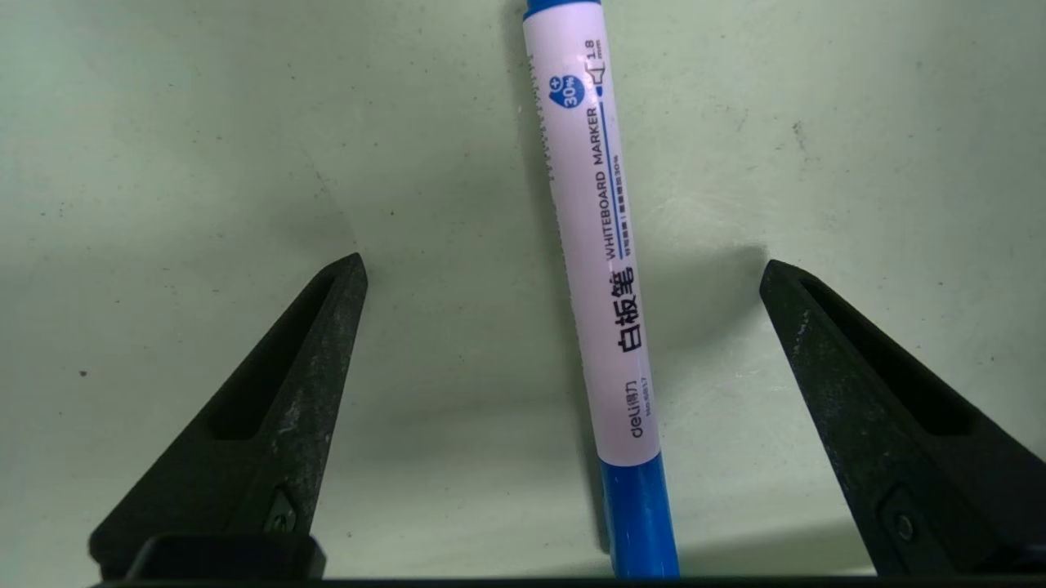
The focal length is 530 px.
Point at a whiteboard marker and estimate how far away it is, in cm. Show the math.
Location: (596, 269)
Endpoints: (570, 293), (638, 283)
Apparent size = √((638 - 570)² + (293 - 283)²) = 69 px
Real size ≈ 1.5 cm
Depth = focal length · real size / apparent size = 530 · 1.5 / 69 = 11.5 cm
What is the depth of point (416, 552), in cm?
14.5
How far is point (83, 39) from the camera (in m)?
0.111
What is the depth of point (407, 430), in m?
0.136
